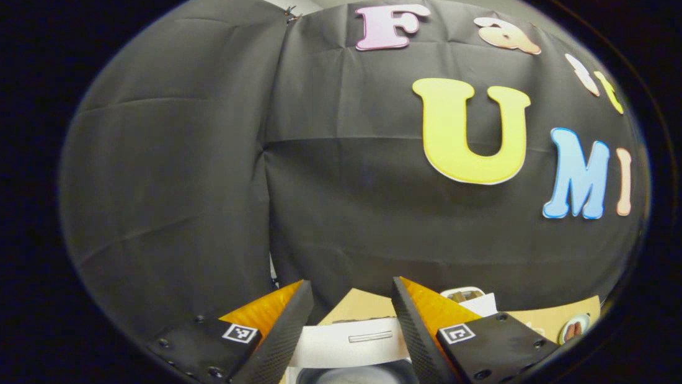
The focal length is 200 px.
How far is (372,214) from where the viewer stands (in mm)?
597

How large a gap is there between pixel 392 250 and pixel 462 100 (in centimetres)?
55.5

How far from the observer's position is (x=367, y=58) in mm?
518

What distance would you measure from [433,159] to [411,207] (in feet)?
0.550

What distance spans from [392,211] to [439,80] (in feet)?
1.537

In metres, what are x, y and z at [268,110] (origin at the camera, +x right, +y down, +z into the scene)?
(-0.297, -0.368, 0.695)

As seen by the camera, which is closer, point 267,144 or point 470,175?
point 470,175

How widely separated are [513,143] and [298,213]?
2.435ft

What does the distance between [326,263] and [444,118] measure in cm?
67.8

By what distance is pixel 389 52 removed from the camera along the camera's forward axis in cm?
48.1

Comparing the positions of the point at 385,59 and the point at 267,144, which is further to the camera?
the point at 267,144

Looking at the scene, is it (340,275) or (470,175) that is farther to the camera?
(340,275)

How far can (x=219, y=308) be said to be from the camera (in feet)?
1.618

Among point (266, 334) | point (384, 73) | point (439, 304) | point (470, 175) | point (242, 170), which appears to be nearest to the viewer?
point (266, 334)

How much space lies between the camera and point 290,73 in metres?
0.649

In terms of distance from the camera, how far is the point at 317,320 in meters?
0.767

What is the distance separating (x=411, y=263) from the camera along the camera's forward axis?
1.880ft

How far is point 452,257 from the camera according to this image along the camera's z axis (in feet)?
1.684

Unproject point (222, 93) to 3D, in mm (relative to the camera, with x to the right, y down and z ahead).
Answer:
(-410, -377, 507)

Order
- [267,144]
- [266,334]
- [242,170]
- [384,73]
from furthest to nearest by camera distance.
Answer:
[267,144] > [242,170] > [384,73] > [266,334]

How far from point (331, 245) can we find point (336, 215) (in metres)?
0.131

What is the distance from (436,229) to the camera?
0.522 metres

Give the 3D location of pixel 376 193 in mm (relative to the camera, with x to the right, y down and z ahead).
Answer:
(106, 6, 582)
